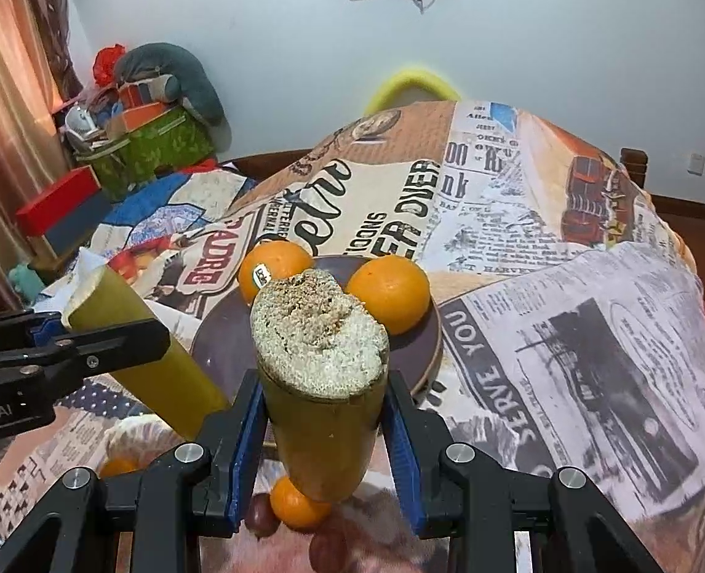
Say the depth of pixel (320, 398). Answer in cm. 8.5 cm
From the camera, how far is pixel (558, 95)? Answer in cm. 115.0 cm
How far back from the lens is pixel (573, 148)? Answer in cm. 50.9 cm
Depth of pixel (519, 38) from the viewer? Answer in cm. 105.7 cm
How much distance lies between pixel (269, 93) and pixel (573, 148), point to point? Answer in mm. 1362 mm
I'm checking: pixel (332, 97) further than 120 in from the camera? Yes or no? no
